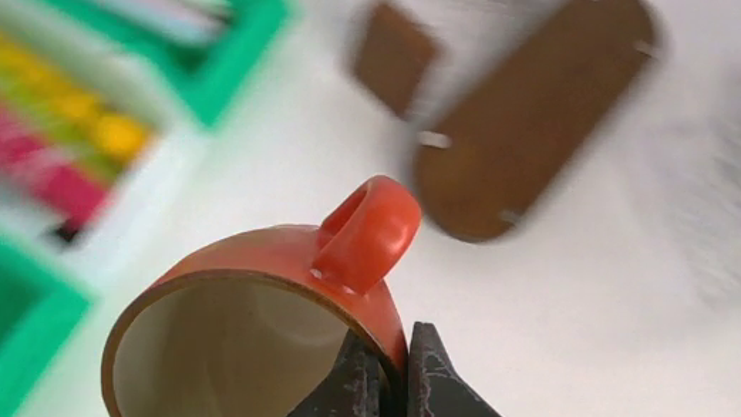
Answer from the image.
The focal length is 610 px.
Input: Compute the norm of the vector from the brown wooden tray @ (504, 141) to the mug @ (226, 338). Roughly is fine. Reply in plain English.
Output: Around 34 cm, point to point.
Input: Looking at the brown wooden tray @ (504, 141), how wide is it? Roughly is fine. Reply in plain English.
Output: About 9 cm across.
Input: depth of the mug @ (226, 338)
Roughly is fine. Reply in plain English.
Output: Approximately 15 cm.
